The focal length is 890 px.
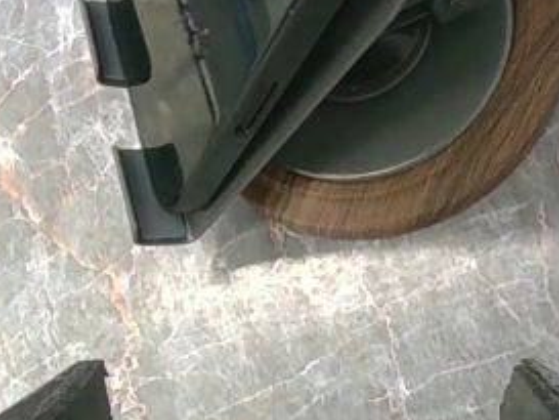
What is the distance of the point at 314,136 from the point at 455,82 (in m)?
0.034

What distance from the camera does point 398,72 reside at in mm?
200

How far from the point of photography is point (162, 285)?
0.731ft

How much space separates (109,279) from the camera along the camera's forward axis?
22.9cm

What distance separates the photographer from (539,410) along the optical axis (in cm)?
12.1

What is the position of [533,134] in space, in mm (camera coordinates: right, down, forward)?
(56, -16, 195)

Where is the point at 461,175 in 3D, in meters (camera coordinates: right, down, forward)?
(0.040, -0.007, 0.195)

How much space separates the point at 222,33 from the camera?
0.567ft

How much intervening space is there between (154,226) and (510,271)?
0.081m

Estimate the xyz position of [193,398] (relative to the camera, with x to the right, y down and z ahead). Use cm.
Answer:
(-2.0, 4.6, 21.2)

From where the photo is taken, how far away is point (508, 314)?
0.627 feet

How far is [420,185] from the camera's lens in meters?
0.197

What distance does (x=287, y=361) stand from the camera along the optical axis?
20.6 cm

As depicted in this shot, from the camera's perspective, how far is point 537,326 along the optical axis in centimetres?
18.8

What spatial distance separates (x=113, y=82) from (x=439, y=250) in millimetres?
89

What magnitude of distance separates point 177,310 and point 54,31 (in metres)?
0.091
